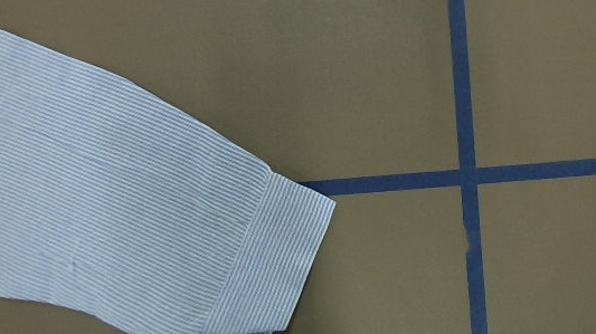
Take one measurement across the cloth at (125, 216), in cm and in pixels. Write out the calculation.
Physical span: about 13.5 cm
Endpoints: (88, 312), (169, 105)
Span in the image = sqrt((169 - 88)^2 + (312 - 105)^2) = 222 px
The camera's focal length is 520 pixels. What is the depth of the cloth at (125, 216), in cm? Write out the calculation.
Distance = focal length * physical span / span in the image = 520 * 13.5 / 222 = 31.6 cm
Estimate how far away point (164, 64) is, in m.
0.314
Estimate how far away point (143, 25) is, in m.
0.314
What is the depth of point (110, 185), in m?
0.316
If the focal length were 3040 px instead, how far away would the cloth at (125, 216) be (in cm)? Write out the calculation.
Distance = focal length * physical span / span in the image = 3040 * 13.5 / 222 = 184.9 cm
